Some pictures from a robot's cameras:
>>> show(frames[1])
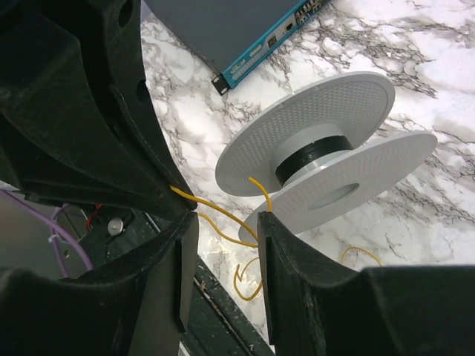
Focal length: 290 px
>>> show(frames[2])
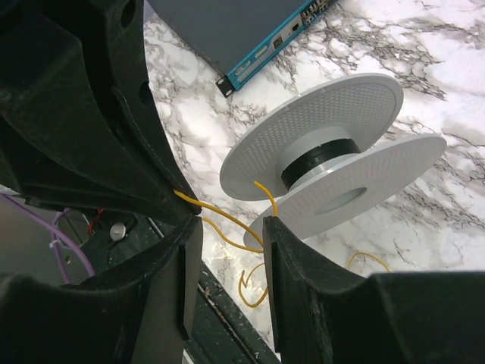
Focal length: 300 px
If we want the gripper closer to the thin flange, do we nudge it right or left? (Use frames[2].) Right
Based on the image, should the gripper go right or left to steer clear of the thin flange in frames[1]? Left
